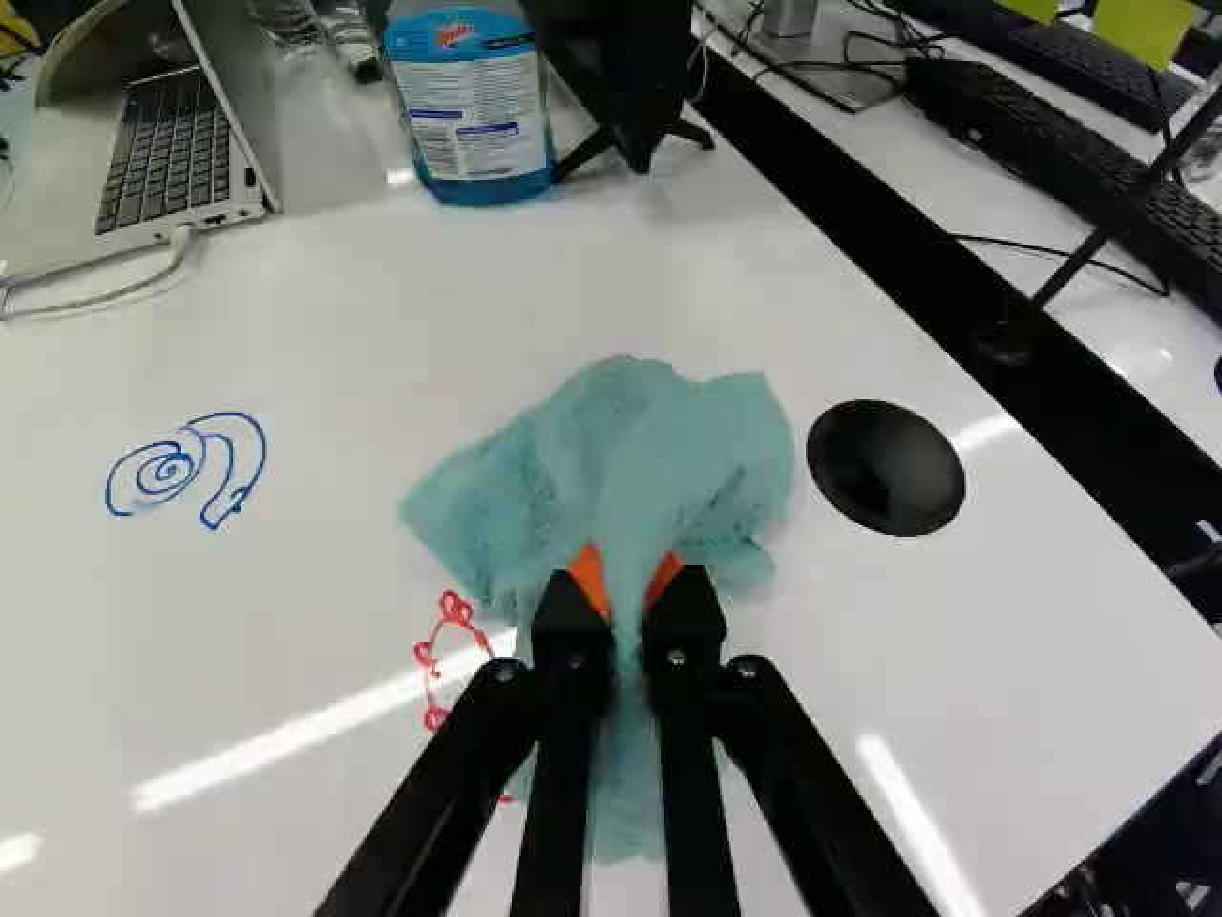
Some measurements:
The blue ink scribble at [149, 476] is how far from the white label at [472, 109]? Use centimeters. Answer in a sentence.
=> Measured point to point, the white label at [472, 109] and the blue ink scribble at [149, 476] are 30.4cm apart.
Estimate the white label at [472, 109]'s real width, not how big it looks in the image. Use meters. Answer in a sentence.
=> The width across the white label at [472, 109] works out to 0.092m.
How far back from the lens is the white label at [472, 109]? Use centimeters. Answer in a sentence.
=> The distance between the lens and the white label at [472, 109] is 30.9cm.
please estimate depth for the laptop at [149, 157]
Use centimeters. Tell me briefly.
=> From the lens, the laptop at [149, 157] is about 37.1cm away.
